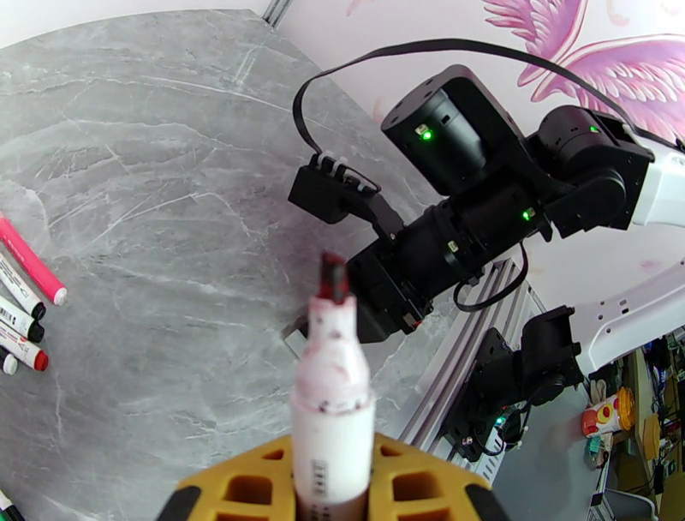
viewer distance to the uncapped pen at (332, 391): 54 mm
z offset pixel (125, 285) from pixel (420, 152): 51 mm
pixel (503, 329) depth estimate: 504 mm
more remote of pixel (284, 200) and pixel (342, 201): pixel (284, 200)
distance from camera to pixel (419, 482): 70 mm
